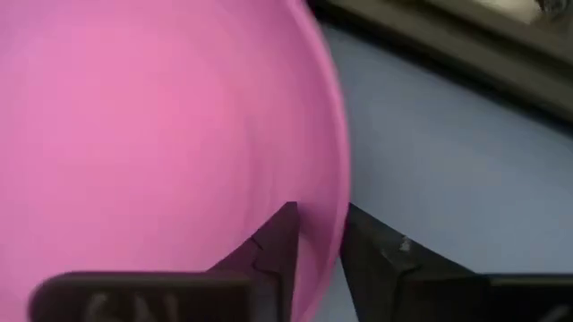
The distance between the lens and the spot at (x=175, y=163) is 11.8 cm.
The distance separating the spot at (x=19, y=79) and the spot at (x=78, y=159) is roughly 4.5 cm.
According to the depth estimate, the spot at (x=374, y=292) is 7.1 cm from the camera.
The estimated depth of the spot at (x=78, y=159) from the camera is 12.3 cm.
